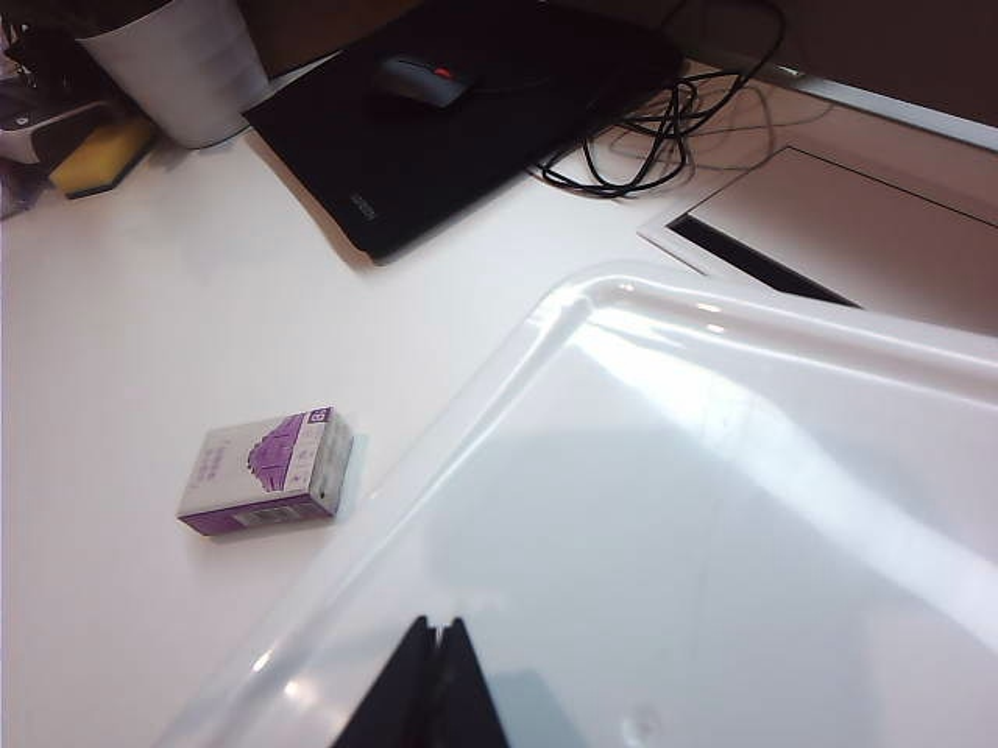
width across the white-and-purple box (centimeters): 5.4
the white-and-purple box measured length (centimeters): 8.0
